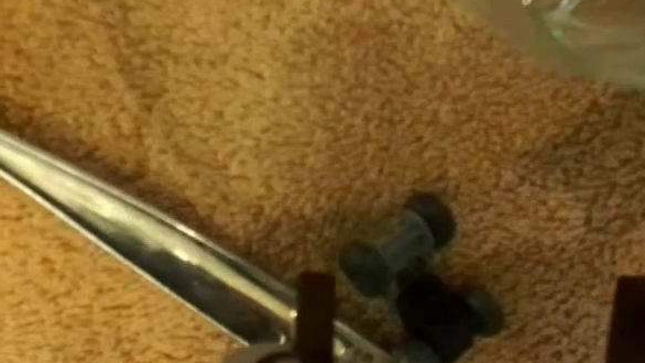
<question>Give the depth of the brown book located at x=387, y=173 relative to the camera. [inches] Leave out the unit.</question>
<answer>no brown book in this image</answer>
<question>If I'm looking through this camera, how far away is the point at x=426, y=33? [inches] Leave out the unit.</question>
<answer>7.0</answer>
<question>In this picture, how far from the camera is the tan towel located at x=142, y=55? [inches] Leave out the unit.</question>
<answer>6.8</answer>
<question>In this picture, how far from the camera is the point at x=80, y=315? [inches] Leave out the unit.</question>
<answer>7.1</answer>
